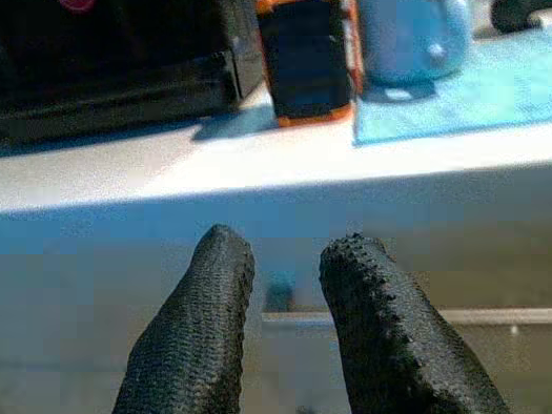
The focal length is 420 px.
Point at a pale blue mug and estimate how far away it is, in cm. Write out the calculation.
Location: (414, 11)
Edge pixels: (360, 32), (469, 21)
Span in pixels = √((469 - 360)² + (32 - 21)²) = 110 px
Actual span ≈ 7.2 cm
Depth = focal length × actual span / span in pixels = 420 × 7.2 / 110 = 27.5 cm
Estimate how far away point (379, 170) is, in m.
0.211
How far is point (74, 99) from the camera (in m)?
0.376
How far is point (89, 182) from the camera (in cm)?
29.2
